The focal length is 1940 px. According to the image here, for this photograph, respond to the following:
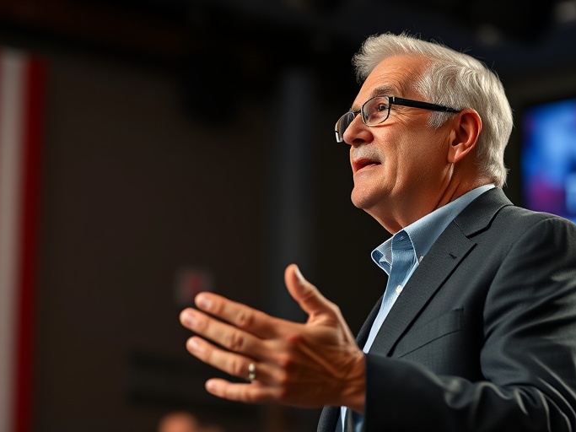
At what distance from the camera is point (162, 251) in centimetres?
1558

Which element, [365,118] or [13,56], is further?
[13,56]

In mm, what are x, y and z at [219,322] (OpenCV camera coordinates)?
(-81, 127, 2298)

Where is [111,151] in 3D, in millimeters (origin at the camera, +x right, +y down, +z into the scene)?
(-1385, -507, 15207)

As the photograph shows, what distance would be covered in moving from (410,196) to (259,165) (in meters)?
13.4

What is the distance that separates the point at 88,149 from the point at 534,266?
1229 cm

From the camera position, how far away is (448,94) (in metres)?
3.64

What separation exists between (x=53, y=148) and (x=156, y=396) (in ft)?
6.87

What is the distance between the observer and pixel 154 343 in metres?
15.3

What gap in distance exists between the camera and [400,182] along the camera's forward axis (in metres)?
3.57

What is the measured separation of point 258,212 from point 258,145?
60cm

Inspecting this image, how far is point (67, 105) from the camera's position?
582 inches

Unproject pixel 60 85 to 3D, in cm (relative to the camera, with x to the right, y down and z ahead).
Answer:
(-174, -99, 1475)

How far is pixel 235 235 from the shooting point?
1647 centimetres

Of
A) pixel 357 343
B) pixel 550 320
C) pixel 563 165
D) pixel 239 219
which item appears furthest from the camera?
pixel 239 219

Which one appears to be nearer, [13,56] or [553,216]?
[553,216]

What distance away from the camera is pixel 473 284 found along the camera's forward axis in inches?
113

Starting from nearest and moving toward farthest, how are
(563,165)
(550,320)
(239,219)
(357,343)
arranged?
(550,320) → (357,343) → (563,165) → (239,219)

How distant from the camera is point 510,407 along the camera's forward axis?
247 centimetres

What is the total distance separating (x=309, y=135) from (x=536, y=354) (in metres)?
13.7

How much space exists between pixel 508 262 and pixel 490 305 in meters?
0.09

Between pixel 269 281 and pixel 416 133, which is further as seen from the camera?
pixel 269 281

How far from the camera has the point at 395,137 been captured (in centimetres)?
362
